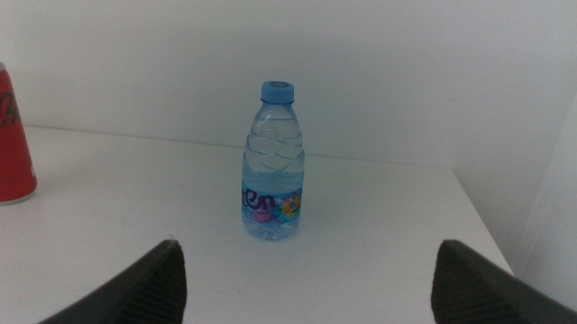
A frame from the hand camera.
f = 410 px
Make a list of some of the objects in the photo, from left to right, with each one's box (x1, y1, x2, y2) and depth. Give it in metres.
red soda can: [0, 62, 37, 205]; 0.464 m
clear plastic water bottle: [242, 81, 305, 240]; 0.400 m

